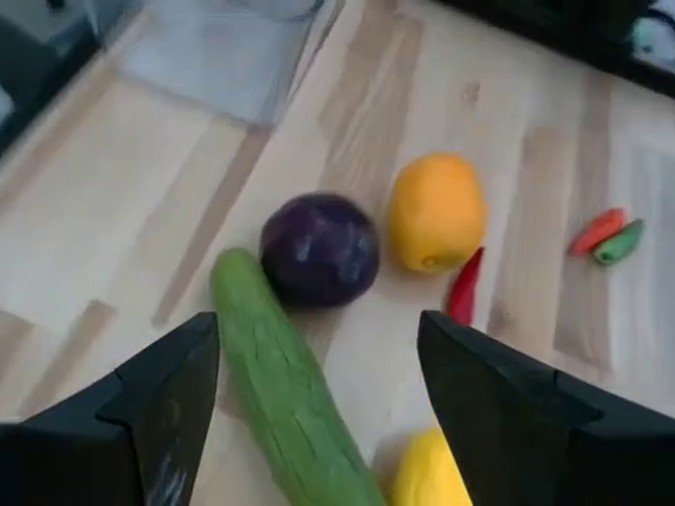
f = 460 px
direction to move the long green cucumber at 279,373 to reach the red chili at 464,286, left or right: right
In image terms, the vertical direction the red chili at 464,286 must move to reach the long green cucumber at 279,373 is down.
